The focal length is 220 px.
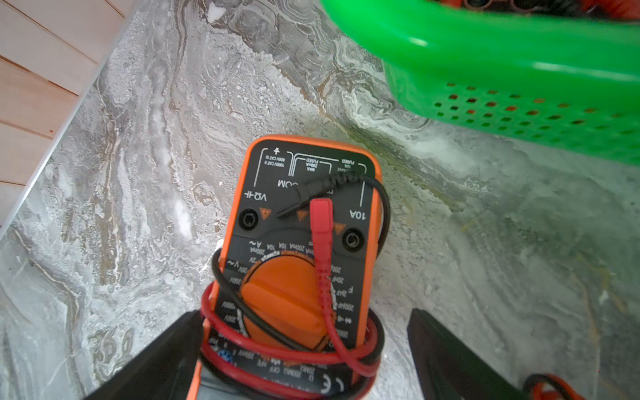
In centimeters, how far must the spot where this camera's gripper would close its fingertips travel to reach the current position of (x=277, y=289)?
1.9

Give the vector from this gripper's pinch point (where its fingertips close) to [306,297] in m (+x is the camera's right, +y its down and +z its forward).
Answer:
(-0.001, -0.010, 0.003)

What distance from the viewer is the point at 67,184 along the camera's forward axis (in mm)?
225

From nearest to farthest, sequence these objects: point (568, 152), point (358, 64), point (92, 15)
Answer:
point (568, 152) → point (358, 64) → point (92, 15)

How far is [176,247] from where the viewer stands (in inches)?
7.07

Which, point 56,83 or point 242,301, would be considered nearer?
point 242,301

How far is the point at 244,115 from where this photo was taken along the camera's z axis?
0.183 m

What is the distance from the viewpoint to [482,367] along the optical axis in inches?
2.51

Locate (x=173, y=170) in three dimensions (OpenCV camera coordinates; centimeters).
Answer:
(-11.5, -2.2, 19.3)

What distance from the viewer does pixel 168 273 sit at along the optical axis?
0.582 ft

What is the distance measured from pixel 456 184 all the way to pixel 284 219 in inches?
4.17

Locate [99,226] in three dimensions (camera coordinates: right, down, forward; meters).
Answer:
(-0.190, 0.025, 0.204)

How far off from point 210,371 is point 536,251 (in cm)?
17.2

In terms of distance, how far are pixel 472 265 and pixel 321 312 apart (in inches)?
3.68

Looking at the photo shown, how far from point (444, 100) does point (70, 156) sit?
0.335m

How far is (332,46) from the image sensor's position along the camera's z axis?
172 mm

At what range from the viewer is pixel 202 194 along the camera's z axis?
0.596 ft

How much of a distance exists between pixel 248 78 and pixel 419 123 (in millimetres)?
138

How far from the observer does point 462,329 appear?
0.123 metres

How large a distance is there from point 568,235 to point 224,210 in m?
0.209

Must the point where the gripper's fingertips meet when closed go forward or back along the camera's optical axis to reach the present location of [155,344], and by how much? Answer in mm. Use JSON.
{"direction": "back", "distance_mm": 22}

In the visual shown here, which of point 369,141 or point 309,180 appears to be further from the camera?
point 369,141

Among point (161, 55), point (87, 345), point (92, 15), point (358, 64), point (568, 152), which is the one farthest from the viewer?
point (92, 15)

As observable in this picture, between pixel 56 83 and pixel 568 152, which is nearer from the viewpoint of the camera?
pixel 568 152

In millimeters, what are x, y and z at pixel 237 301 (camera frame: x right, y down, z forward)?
(-31, 43, 99)

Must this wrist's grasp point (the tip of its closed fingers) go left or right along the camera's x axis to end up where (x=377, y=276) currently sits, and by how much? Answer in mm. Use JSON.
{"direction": "right", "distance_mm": 42}

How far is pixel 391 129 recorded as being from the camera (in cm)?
15.0
